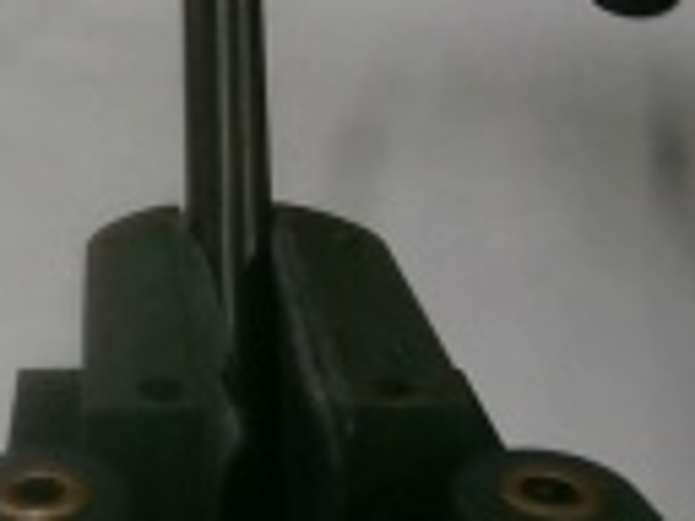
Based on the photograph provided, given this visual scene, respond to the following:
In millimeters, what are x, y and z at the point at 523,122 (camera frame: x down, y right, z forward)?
(-45, 54, 394)

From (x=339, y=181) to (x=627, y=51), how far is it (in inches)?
6.47

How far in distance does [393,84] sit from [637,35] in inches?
4.86

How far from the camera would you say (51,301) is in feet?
0.88

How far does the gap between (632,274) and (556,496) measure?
0.28 metres

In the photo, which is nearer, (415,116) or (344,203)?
(344,203)

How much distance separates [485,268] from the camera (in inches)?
12.74

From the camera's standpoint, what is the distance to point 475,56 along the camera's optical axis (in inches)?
16.69

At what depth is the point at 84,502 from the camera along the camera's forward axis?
67 mm

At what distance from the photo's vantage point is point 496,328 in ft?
1.00

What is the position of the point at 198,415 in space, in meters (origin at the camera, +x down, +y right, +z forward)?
(0.010, -0.010, 0.076)

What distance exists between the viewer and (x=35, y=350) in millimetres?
254

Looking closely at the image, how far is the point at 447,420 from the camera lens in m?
0.08

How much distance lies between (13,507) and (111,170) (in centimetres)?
25.5

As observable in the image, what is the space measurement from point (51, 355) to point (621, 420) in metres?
0.13

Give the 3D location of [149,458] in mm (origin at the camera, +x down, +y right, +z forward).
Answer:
(13, -13, 75)

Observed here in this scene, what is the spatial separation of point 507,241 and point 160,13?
5.62 inches

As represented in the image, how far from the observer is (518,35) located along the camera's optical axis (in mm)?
446

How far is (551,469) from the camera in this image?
0.07 m
